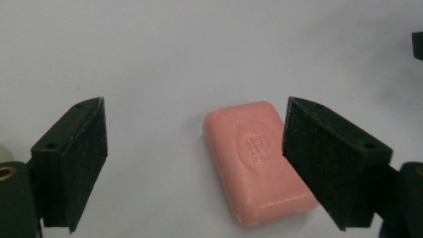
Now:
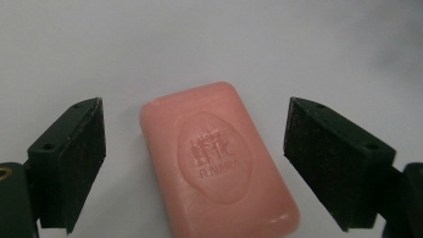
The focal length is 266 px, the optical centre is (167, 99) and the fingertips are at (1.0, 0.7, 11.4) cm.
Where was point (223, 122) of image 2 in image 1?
[267, 128]
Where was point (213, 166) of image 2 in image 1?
[262, 156]
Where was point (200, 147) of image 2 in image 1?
[252, 143]
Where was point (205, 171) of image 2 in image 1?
[256, 158]
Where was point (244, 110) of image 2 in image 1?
[281, 121]
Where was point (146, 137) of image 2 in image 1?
[210, 136]
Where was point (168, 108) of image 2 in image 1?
[227, 115]
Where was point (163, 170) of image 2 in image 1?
[226, 156]
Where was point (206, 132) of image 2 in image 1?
[255, 133]
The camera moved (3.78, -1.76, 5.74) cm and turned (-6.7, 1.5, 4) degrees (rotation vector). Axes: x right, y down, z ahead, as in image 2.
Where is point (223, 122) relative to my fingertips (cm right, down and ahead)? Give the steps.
Same point in image 1: (267, 128)
Lens distortion: small
Without the rotation = (267, 128) rotated by (6.7, -1.5, -4) degrees = (259, 90)
Disparity in x = 259 - 223 = 36 px
Pixels from centre = 259 - 167 = 92 px
Depth = (focal length * move right - pixels from centre * move ahead) / disparity = (266 * 3.78 - 92 * 5.74) / 36 = (1005.48 - 528.08) / 36 = 477.4 / 36 = 13.3 cm
Right of the camera = (x - centre x) * depth / focal length = (223 - 167) * 13.3 / 266 = 2.8 cm
Down from the camera = (y - centre y) * depth / focal length = (122 - 99) * 13.3 / 266 = 1.2 cm
From the fingertips = (right, down, depth) - fingertips = (2.8, 1.2, 13.3) - (1.0, 0.7, 11.4) = (1.8, 0.5, 1.9) cm
Between the fingers? no
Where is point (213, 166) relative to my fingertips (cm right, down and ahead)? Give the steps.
Same point in image 1: (262, 156)
Lens distortion: small
Without the rotation = (262, 156) rotated by (6.7, -1.5, -4) degrees = (255, 117)
Disparity in y = 117 - 166 = -49 px
Pixels from centre = 117 - 99 = 18 px
Depth = (focal length * move down - pixels from centre * move ahead) / disparity = (266 * (-1.76) - 18 * 5.74) / (-49) = (-468.16 - 103.32) / (-49) = -571.48 / (-49) = 11.7 cm
Right of the camera = (x - centre x) * depth / focal length = (213 - 167) * 11.7 / 266 = 2.0 cm
Down from the camera = (y - centre y) * depth / focal length = (166 - 99) * 11.7 / 266 = 2.9 cm
From the fingertips = (right, down, depth) - fingertips = (2.0, 2.9, 11.7) - (1.0, 0.7, 11.4) = (1.0, 2.2, 0.3) cm
Between the fingers? no
